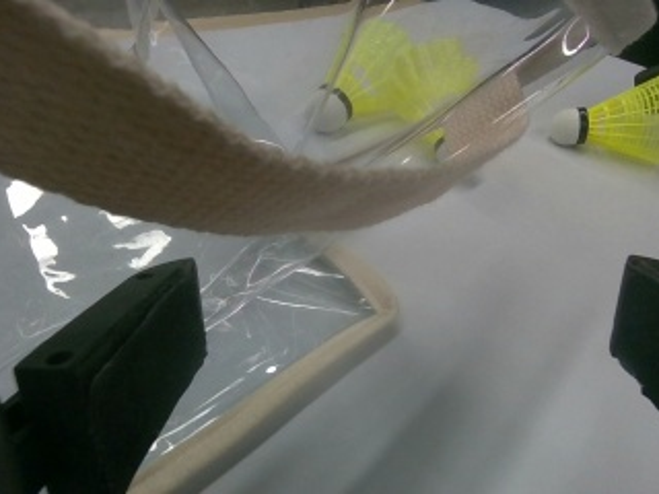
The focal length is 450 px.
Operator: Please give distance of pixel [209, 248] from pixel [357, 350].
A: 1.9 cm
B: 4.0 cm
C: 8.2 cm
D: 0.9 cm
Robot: C
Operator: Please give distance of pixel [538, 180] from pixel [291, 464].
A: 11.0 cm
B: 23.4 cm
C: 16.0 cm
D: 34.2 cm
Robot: B
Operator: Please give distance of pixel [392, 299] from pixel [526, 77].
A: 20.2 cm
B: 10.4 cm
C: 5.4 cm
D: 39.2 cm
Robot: B
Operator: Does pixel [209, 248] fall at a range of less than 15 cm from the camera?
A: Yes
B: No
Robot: B
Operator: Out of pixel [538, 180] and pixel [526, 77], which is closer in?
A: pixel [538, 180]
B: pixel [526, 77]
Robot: B
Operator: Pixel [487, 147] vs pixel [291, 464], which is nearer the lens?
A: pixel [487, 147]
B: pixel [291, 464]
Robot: A
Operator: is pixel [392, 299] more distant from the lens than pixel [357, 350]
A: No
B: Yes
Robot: B
